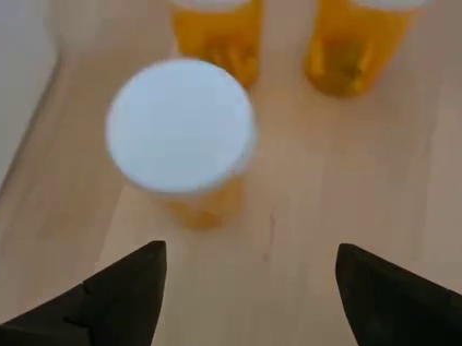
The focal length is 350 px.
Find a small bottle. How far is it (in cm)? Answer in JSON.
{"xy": [215, 23], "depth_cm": 13.2}
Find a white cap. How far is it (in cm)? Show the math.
Location: (179, 120)
Opposite edges: (106, 127), (255, 127)
Span in pixels = 255 - 106 = 149 px
Actual span ≈ 4.6 cm
Distance = focal length × actual span / span in pixels = 350 × 4.6 / 149 = 10.8 cm
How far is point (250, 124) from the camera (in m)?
0.109
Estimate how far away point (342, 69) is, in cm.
16.4
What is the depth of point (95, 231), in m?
0.168
